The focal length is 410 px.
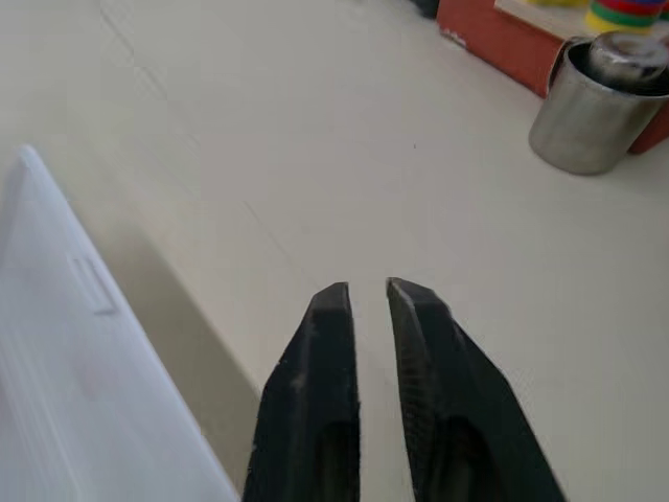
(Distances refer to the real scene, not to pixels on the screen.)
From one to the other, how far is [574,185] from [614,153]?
0.037 meters

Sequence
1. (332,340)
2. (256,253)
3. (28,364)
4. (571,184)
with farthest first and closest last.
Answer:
(571,184) > (256,253) > (28,364) > (332,340)

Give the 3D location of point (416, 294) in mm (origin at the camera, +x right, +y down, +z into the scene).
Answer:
(18, 9, 84)

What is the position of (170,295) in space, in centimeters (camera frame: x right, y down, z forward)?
(-8.9, 2.5, 23.3)

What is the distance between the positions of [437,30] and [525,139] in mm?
192

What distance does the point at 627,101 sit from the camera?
281mm

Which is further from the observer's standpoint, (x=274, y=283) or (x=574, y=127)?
(x=574, y=127)

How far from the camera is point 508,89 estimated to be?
39.6 cm

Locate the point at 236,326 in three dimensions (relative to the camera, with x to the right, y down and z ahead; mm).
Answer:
(-50, 41, 224)

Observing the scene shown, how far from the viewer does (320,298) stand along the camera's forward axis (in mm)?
86

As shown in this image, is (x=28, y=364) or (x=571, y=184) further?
(x=571, y=184)

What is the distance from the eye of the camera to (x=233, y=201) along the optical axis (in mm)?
282

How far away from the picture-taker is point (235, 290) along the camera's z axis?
239mm

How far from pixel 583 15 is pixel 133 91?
390mm

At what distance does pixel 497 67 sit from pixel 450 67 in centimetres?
4.7

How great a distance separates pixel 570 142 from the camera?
315mm

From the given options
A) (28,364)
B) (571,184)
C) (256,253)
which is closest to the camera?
(28,364)

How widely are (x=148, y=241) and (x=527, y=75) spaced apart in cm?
36.4

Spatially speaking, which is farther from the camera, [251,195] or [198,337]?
[251,195]

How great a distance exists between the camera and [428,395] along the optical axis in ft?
0.210

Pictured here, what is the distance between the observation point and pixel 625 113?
288 millimetres

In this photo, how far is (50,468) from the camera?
181 millimetres
